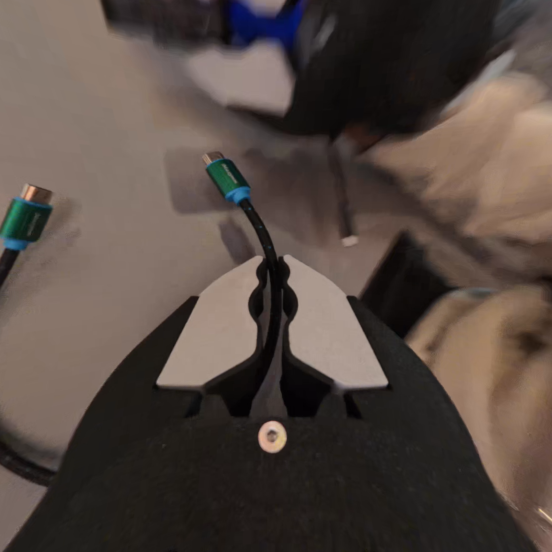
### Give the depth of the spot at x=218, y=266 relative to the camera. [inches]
7.5 inches

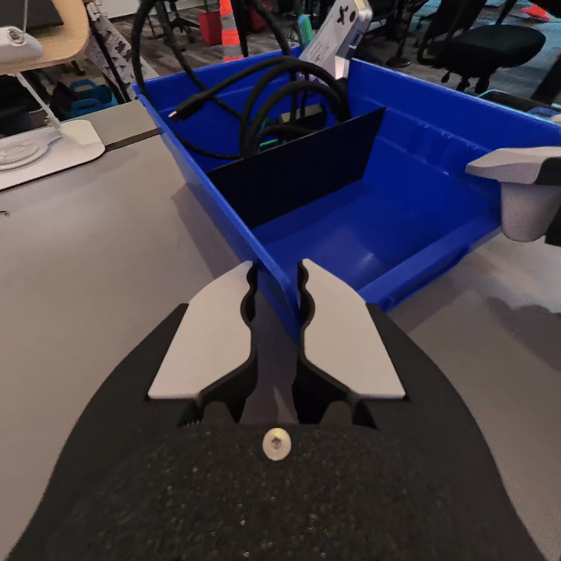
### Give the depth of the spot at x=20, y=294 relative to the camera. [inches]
8.6 inches

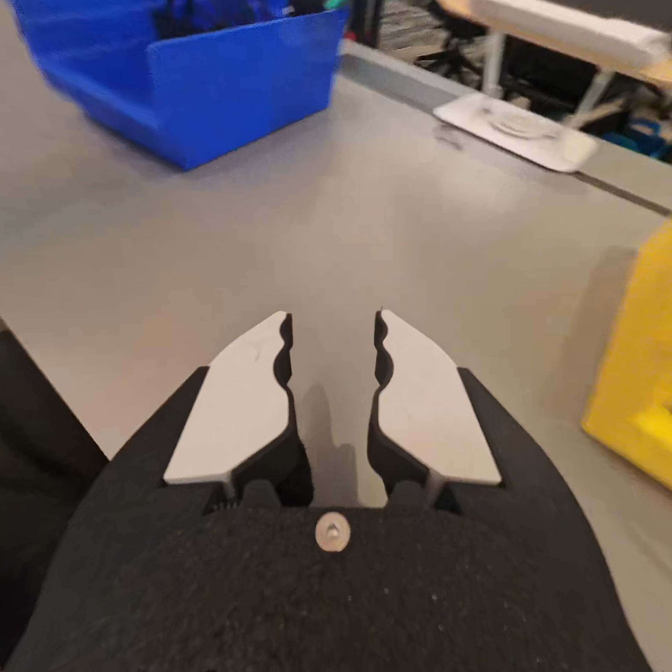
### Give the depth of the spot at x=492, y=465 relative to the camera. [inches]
2.5 inches

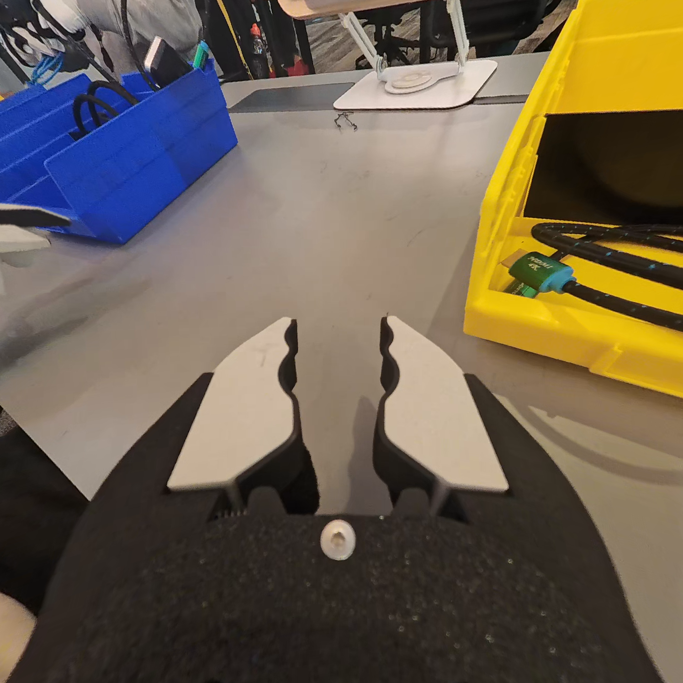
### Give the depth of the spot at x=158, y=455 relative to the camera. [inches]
2.6 inches

